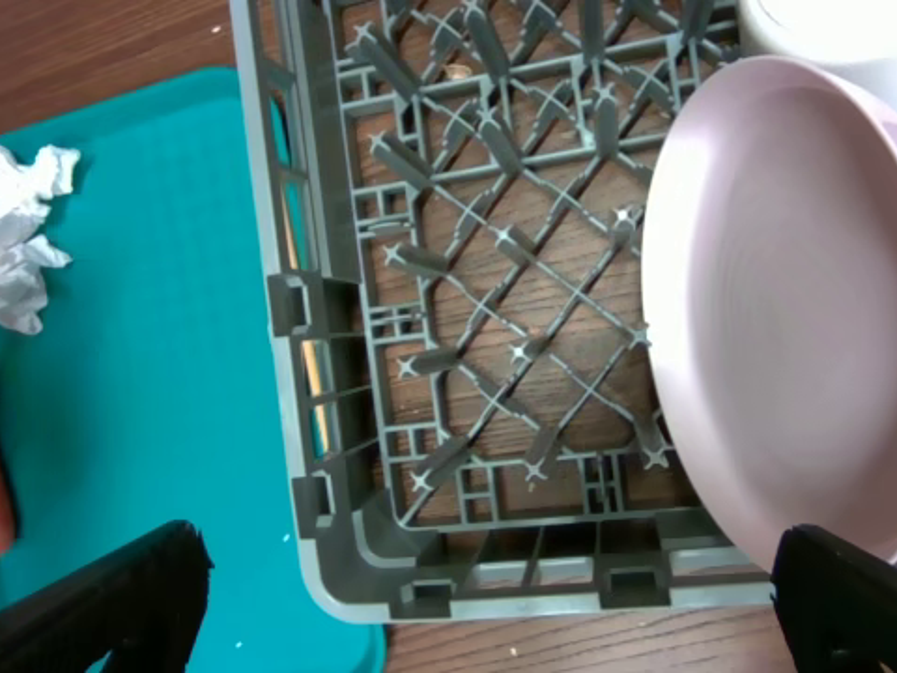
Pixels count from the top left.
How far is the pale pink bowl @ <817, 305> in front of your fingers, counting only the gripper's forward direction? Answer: 13.0 cm along the approach axis.
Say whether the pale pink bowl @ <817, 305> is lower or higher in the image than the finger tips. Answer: The pale pink bowl @ <817, 305> is higher in the image.
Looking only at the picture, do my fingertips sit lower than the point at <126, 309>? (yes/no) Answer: Yes.
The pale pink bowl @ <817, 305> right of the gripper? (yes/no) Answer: yes
